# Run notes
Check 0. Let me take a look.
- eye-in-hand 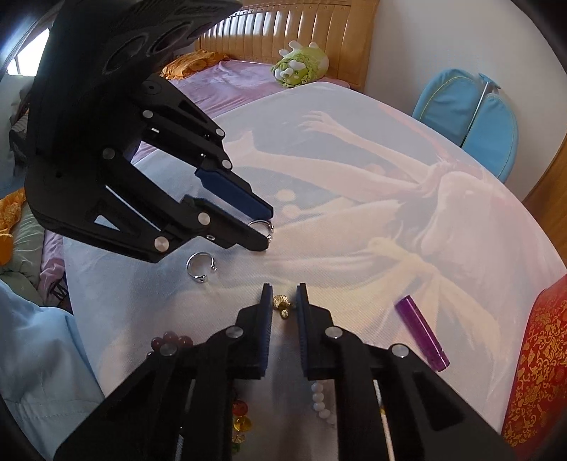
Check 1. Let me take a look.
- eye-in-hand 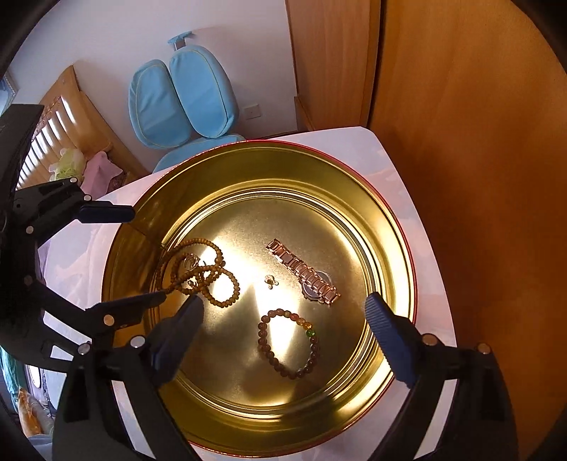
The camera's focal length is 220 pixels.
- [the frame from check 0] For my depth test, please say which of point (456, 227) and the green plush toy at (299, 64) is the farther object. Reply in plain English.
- Farther: the green plush toy at (299, 64)
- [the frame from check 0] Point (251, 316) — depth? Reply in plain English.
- 9.0 centimetres from the camera.
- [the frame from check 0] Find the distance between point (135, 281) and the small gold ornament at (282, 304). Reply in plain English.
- Somewhere around 10.9 centimetres.
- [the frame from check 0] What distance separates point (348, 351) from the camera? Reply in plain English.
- About 6.5 centimetres from the camera.
